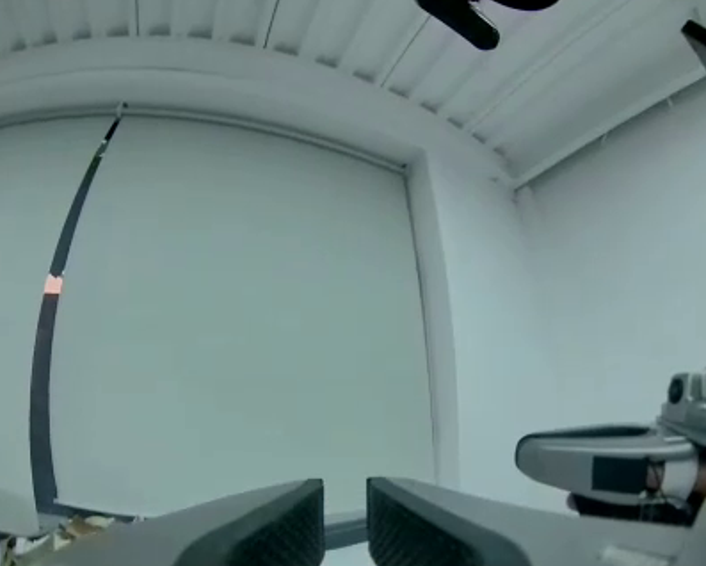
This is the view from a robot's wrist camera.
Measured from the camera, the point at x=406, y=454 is 1.047 metres away.
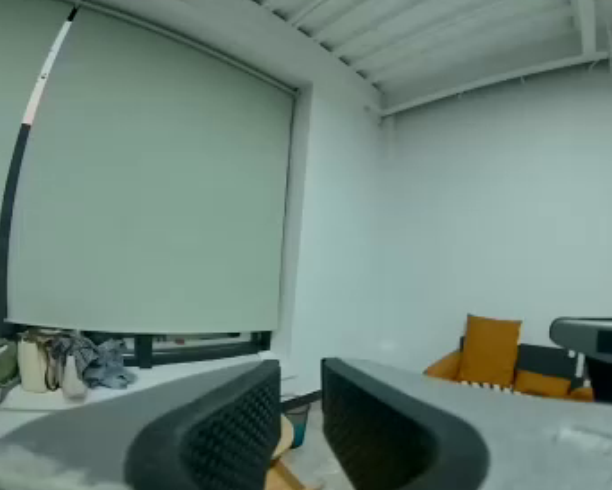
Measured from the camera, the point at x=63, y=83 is 0.996 metres away.
